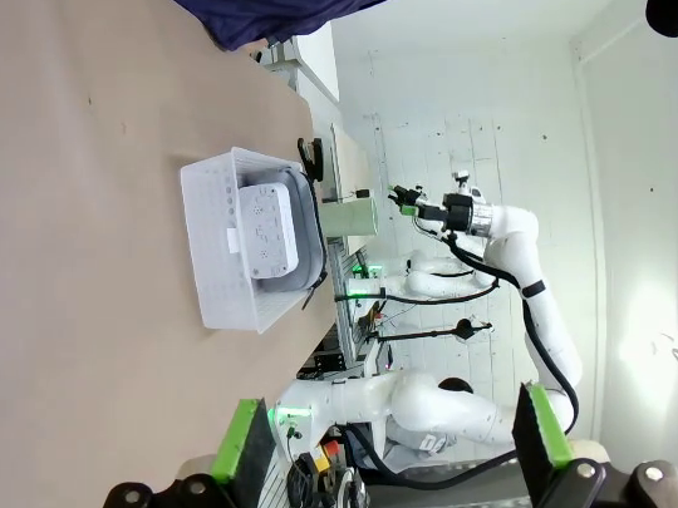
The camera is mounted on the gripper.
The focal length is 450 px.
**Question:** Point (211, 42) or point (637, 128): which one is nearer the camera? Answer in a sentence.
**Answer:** Point (211, 42) is nearer.

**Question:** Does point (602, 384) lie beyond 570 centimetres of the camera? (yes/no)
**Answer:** No.

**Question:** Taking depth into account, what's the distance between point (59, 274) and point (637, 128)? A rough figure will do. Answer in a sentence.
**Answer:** My estimate is 338 centimetres.

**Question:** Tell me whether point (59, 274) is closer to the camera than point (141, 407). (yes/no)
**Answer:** Yes.

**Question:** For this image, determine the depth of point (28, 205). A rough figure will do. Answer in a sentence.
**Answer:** The depth is 28 centimetres.

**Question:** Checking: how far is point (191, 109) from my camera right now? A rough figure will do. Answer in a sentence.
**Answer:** Its depth is about 56 centimetres.

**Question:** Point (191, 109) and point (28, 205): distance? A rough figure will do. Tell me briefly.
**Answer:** Looks like 31 centimetres.

